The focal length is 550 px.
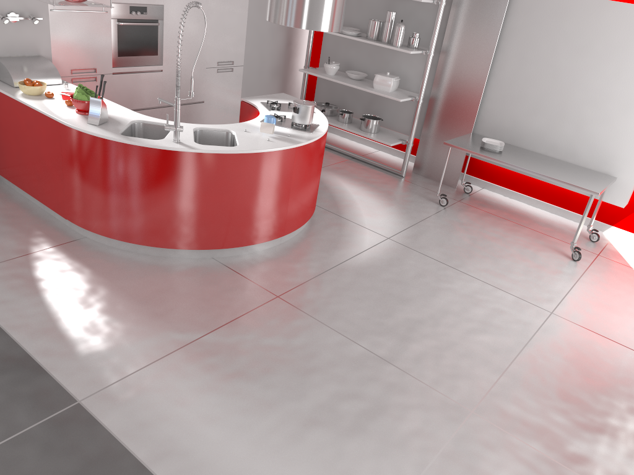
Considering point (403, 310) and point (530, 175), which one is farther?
point (530, 175)

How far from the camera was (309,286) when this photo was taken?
406 cm

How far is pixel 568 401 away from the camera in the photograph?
3327 mm

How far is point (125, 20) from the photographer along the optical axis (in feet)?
17.4

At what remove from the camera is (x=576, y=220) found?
604 cm

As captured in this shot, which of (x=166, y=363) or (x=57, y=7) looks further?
(x=57, y=7)

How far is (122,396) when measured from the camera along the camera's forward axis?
9.35 ft

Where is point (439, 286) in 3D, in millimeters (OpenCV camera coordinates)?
(967, 389, 4342)

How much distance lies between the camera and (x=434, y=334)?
148 inches

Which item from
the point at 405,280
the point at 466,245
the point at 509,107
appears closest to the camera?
the point at 405,280

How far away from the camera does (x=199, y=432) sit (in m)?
2.71

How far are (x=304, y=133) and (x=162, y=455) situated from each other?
2743 mm

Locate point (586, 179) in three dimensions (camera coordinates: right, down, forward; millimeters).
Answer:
(2540, -551, 5173)

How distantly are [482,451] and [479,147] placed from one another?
11.6 ft

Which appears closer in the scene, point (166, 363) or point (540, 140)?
point (166, 363)

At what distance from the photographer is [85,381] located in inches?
114

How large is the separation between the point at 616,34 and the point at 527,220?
194 cm

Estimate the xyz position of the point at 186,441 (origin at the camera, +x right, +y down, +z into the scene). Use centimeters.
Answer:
(-63, 99, 266)

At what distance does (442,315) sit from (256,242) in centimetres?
152

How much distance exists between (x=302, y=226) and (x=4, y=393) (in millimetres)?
2707

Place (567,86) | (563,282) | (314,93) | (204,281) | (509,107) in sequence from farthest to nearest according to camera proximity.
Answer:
(314,93) > (509,107) > (567,86) > (563,282) > (204,281)

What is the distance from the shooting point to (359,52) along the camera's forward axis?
6820 millimetres

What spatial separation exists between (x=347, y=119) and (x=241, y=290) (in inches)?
138
